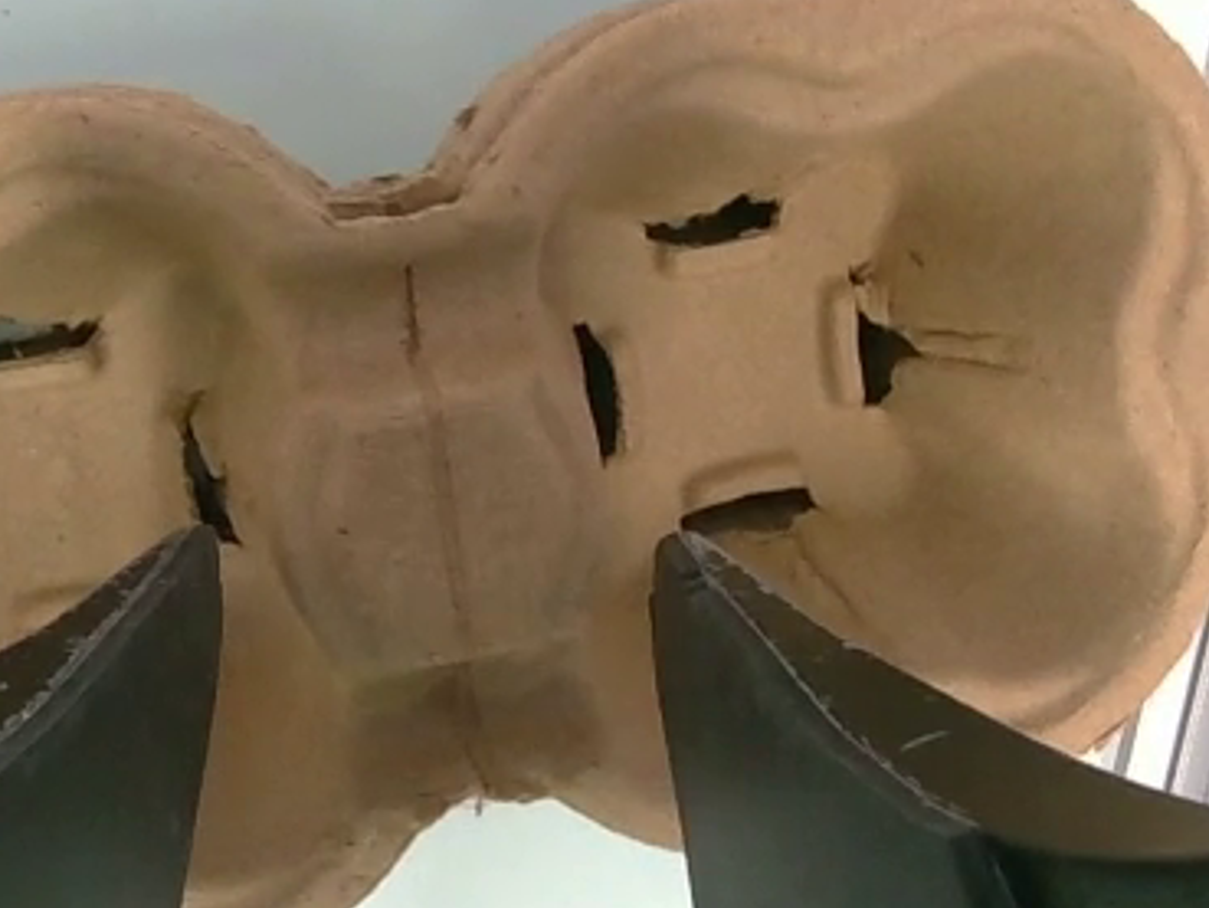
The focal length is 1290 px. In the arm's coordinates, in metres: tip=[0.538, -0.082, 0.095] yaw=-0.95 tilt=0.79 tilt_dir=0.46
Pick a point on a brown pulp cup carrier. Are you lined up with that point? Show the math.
Brown pulp cup carrier: pixel (840, 273)
Going straight down, the gripper lands at: (433, 557)
Gap right in the image ≈ 0.066 m
Gap up in the image ≈ 0.032 m
Image right, in the arm's axes = (cos(yaw), sin(yaw)) = (cos(-0.95), sin(-0.95)) = (0.582, -0.813)
Image up, in the arm's axes = (-sin(yaw), cos(yaw)) = (0.813, 0.582)
Move = gap right * image right + gap up * image up = 0.066 * (0.582, -0.813) + 0.032 * (0.813, 0.582) = (0.064, -0.035) m
Target = tip + move = (0.538, -0.082) + (0.064, -0.035) = (0.602, -0.117) m
Length of the move = sqrt(0.064^2 + (-0.035)^2) = 0.073 m
Lined up (within 0.02 m)? 0.073 >= 0.02, so no
